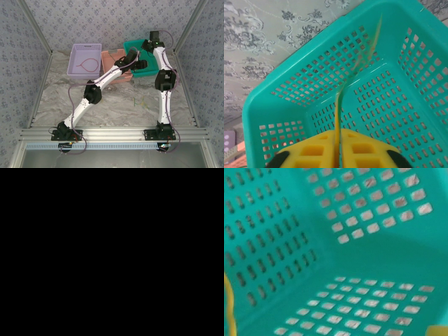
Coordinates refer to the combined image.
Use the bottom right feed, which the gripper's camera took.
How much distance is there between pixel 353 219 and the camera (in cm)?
25.7

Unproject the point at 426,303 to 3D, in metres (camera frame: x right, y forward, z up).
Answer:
(0.050, 0.191, -0.028)

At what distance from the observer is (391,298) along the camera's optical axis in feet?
0.67

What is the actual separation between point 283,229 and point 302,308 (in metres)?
0.06

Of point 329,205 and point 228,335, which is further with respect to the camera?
point 329,205

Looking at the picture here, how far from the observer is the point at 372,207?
0.24 metres

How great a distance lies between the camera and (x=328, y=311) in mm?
213

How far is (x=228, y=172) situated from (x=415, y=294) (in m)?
0.14

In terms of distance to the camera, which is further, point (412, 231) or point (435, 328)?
point (412, 231)

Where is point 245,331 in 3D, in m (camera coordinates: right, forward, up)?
(-0.056, 0.208, -0.049)

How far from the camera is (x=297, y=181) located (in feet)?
0.83

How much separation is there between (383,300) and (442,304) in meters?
0.04

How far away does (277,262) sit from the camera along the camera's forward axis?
233mm

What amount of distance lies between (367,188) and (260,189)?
0.08 meters

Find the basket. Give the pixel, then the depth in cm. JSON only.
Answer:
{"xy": [401, 270], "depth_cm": 22.5}

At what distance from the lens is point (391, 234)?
0.773ft

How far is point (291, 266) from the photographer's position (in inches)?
9.48
